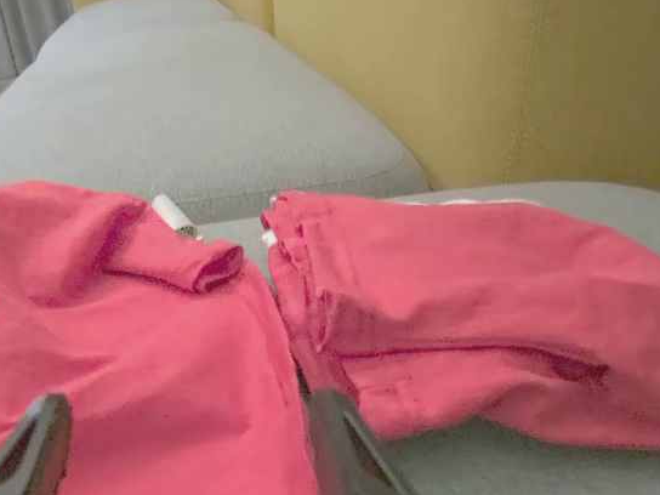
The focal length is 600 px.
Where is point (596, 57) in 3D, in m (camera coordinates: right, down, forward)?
(0.196, -0.139, 0.544)

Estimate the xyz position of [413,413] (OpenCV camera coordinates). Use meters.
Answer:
(0.025, 0.051, 0.188)

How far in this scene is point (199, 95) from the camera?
764mm

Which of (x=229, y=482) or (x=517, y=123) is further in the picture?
(x=517, y=123)

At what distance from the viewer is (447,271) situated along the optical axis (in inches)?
9.38

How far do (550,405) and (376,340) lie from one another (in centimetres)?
5.5

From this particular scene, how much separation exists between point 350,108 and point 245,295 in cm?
49.8

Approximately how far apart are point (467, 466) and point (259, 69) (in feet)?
2.57

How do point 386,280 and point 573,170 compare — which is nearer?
point 386,280

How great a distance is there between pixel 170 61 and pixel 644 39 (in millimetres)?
671

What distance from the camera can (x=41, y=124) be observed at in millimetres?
701

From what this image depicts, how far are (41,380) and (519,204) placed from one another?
22.4cm

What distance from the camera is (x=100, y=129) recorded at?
65.3 cm

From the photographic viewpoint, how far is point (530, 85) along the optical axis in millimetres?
559

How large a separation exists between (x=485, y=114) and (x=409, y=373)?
0.43 meters

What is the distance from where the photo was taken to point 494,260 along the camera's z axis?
0.838 ft

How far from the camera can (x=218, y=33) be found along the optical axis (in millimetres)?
1239

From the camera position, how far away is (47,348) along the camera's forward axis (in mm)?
216

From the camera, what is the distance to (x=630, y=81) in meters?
0.56

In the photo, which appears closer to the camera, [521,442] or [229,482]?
[229,482]

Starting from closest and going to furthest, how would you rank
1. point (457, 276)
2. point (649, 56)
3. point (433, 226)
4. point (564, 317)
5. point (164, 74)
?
point (564, 317)
point (457, 276)
point (433, 226)
point (649, 56)
point (164, 74)

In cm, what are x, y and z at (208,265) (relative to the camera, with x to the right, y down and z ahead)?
(-5.9, 0.8, 29.3)

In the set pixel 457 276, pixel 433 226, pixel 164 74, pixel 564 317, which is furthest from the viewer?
pixel 164 74
